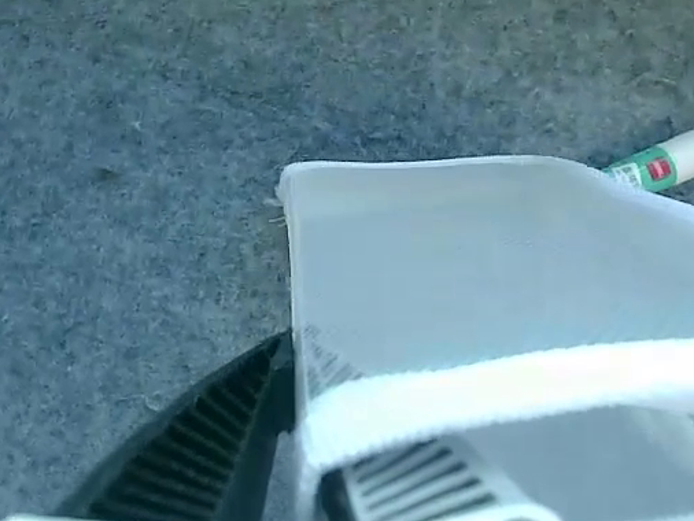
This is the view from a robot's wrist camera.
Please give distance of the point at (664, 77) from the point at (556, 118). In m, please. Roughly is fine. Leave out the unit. 0.05
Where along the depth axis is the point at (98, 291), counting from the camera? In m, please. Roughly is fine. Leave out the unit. 0.29
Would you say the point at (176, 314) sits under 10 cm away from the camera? No.
